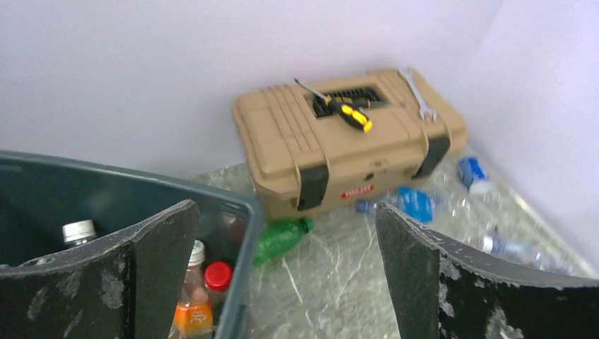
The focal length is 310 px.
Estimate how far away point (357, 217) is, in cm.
69.6
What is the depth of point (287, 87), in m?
0.629
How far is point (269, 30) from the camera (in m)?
0.551
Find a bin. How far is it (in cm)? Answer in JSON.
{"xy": [58, 191], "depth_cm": 34.1}
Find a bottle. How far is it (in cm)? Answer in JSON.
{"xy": [283, 233], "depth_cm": 61.1}
